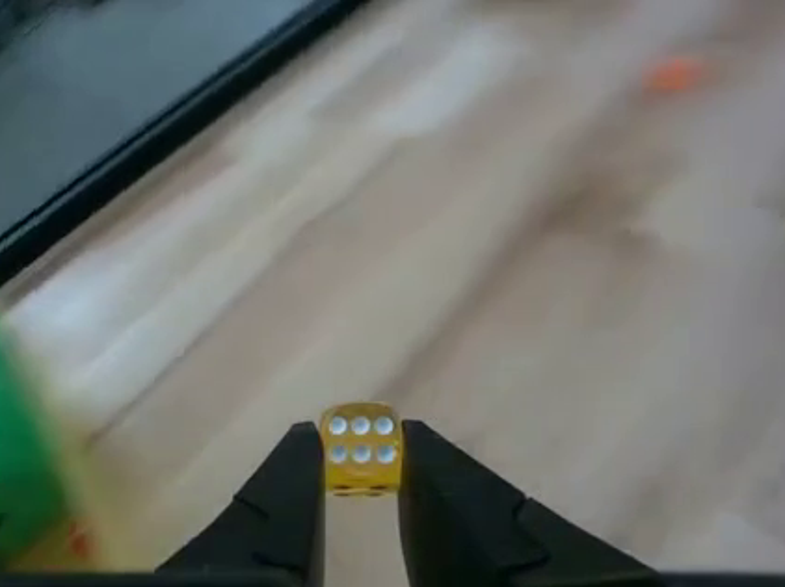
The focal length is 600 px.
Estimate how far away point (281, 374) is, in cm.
29.5
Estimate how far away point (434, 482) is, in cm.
8.0
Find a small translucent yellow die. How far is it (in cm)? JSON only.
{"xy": [359, 424], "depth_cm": 11.0}
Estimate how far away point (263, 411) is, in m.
0.285
